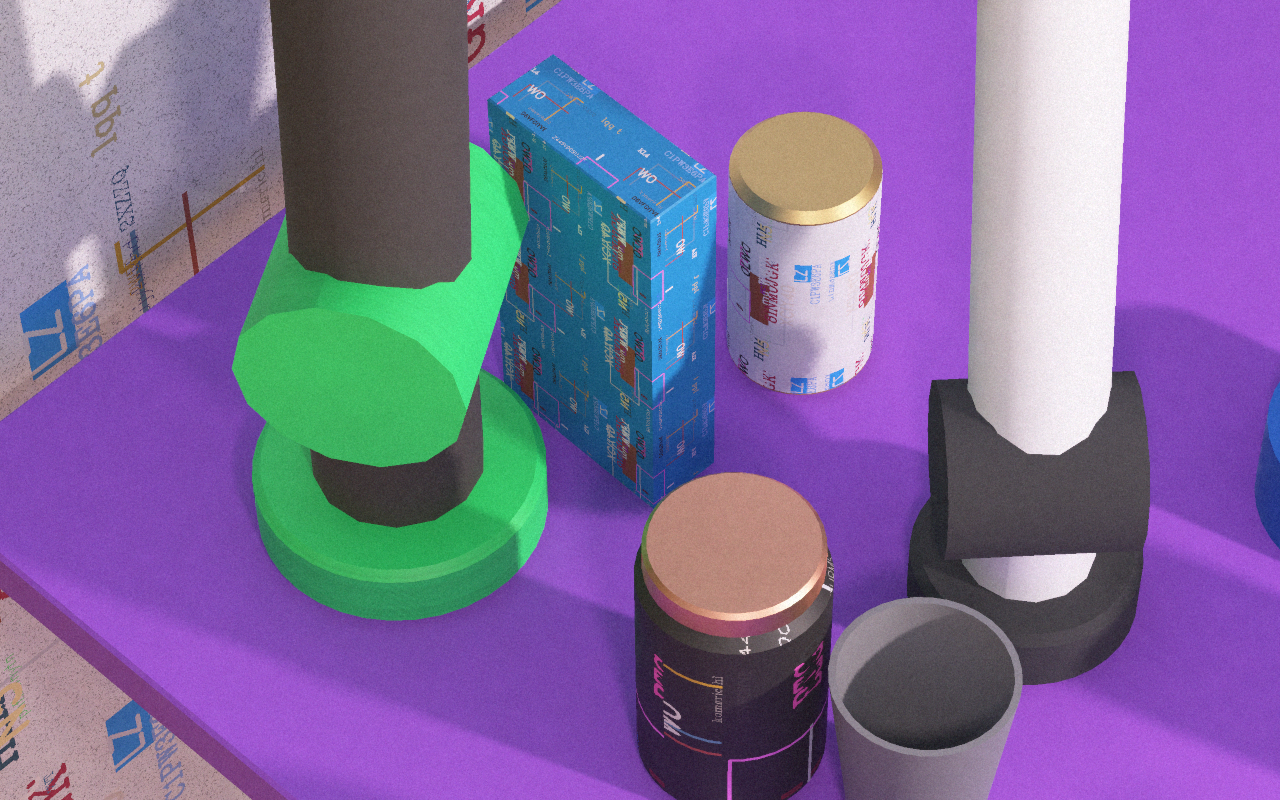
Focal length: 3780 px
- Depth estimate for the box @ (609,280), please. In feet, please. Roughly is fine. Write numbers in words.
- five feet
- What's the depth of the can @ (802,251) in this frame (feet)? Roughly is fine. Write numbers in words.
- five feet
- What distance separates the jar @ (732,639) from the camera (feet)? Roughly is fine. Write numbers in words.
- five feet
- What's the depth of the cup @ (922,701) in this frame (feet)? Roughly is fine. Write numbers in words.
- five feet
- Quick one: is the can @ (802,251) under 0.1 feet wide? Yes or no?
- no
